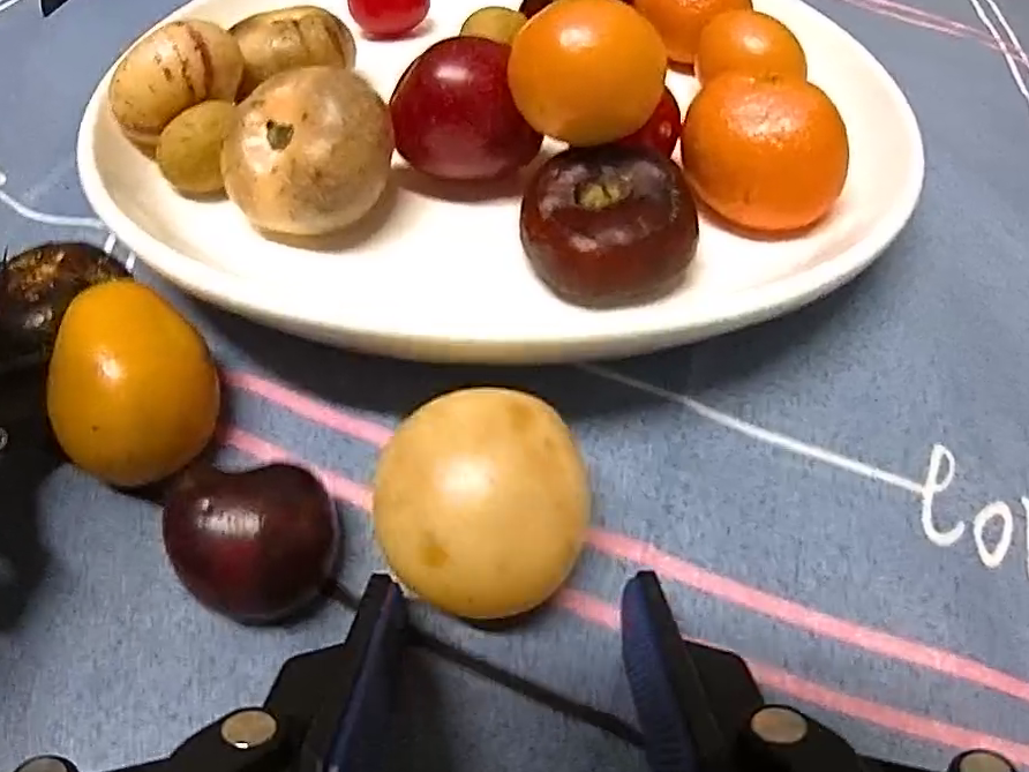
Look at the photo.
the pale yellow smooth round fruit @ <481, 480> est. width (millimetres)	35
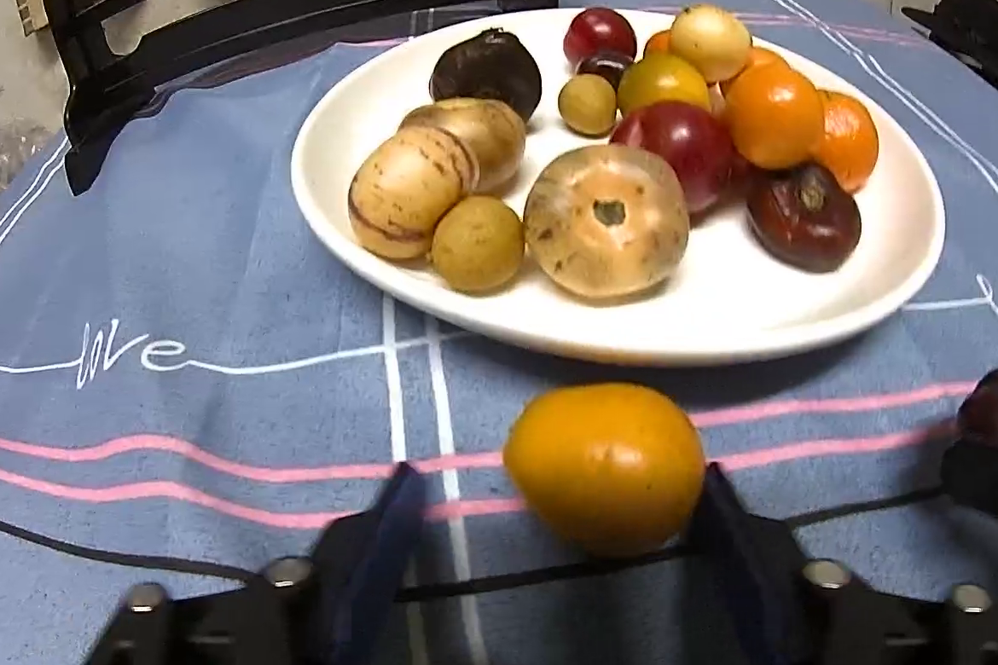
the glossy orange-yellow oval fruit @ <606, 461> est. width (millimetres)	40
